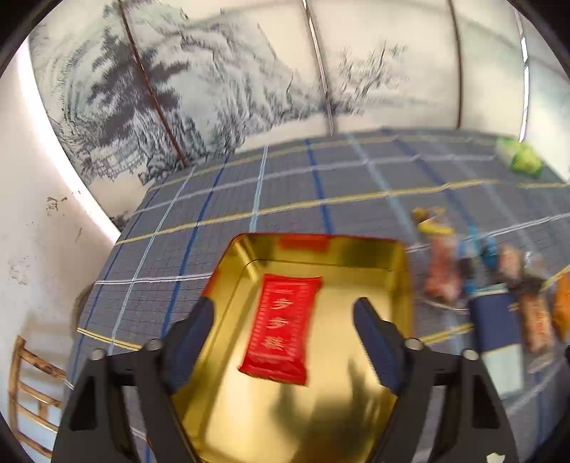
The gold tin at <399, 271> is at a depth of 7 in.
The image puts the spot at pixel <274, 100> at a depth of 21 in.
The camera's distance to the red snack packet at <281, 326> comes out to 7 in.
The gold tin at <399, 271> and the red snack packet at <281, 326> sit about 5 in from each other.
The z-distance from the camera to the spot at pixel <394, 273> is 8 in.
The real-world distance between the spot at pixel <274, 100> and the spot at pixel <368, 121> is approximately 12 in.
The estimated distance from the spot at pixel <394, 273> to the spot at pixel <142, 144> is 30 in.
